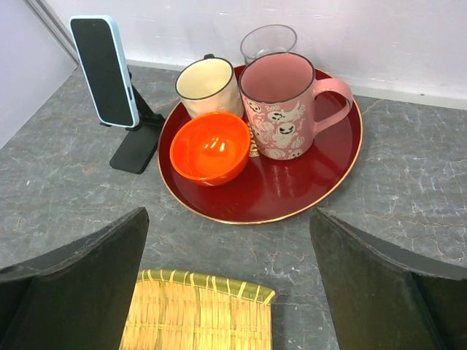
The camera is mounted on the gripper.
1. Straight-line distance, gripper fingertips to the red tray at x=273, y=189?
A: 76.1 in
B: 38.0 in
C: 19.0 in
D: 9.5 in
D
2. Which direction, left or right, aligns the end effector with the pink mug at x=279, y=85?
A: right
B: left
A
3. Which is nearer the gripper: the orange bowl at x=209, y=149, or the phone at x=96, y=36?
A: the orange bowl
B: the phone
A
4. Must the jaws be moved left so they line up with the light blue case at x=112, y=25?
A: No
B: Yes
B
5. Forward gap along the gripper's axis between gripper tips and the light blue case?
A: 11.3 in
B: 7.7 in
A
